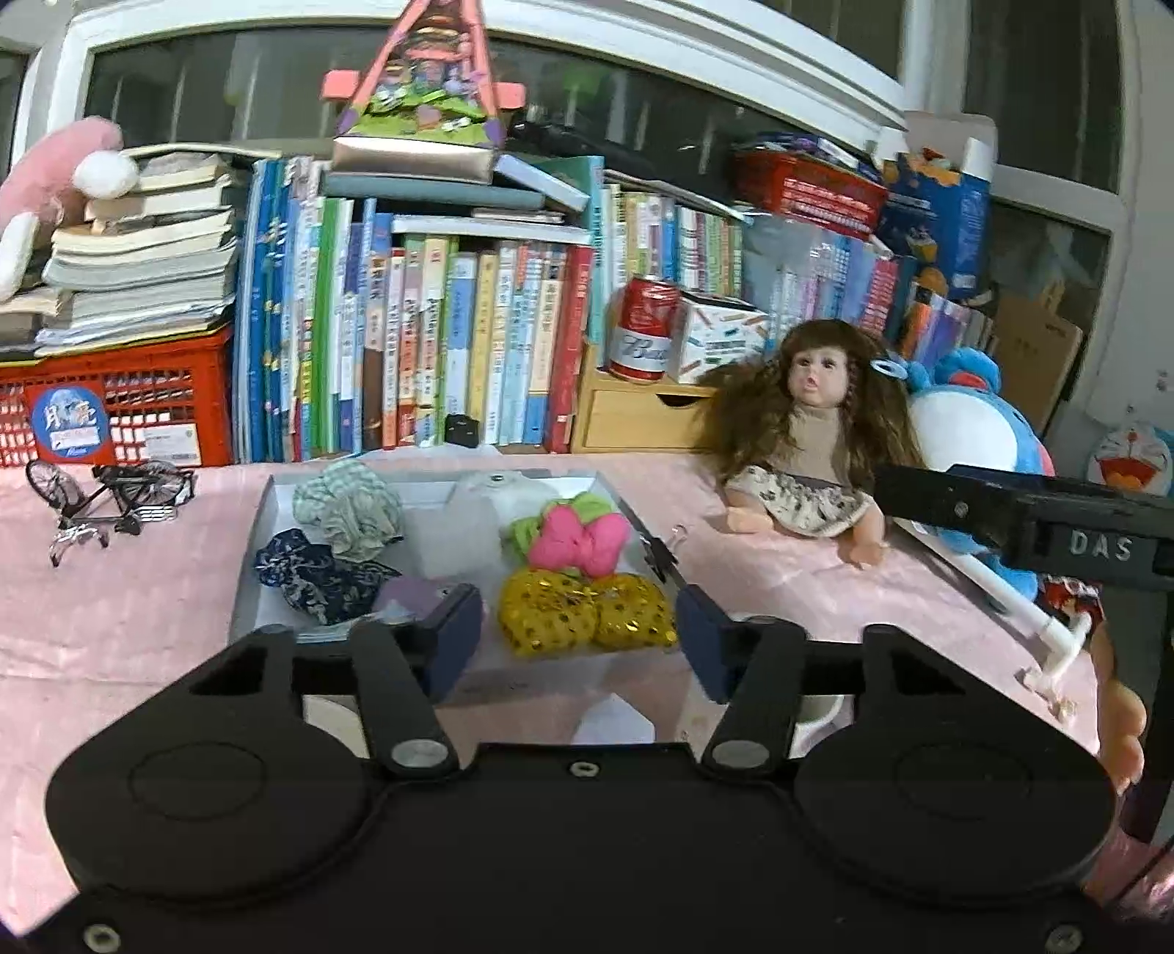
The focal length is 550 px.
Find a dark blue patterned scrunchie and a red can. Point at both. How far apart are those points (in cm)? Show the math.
Dark blue patterned scrunchie: pixel (315, 575), depth: about 31.1 cm
Red can: pixel (644, 329), depth: about 57.6 cm
Difference across the image: about 31.8 cm
Depth difference = 57.6 - 31.1 = 26.5 cm
Straight-line distance = sqrt(difference across the image^2 + depth difference^2) = sqrt(31.8^2 + 26.5^2) = 41.4 cm
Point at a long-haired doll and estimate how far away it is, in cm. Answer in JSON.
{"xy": [808, 439], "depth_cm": 53.9}
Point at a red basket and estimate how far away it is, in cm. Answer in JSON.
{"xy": [117, 412], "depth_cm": 38.0}
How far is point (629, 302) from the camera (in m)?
0.575
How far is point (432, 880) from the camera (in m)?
0.039
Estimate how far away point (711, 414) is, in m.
0.665
